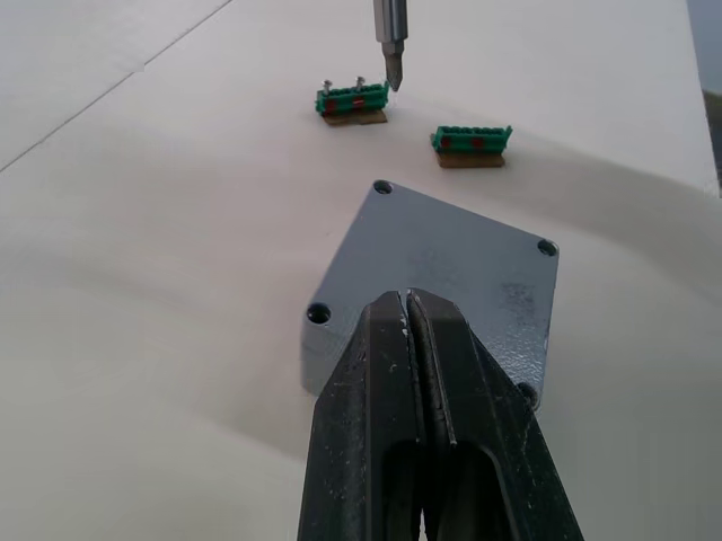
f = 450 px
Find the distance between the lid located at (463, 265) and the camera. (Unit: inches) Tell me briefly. The lid located at (463, 265) appears at a camera distance of 5.7 inches.
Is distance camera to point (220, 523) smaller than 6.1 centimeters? No
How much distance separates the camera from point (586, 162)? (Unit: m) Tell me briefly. In this image, the depth of point (586, 162) is roughly 0.264 meters.
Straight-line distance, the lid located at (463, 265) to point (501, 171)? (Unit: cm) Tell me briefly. The direct distance between the lid located at (463, 265) and point (501, 171) works out to 12.8 centimeters.
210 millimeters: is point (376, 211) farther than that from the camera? No
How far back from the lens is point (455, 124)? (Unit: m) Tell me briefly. The range from the camera to point (455, 124) is 0.271 meters.
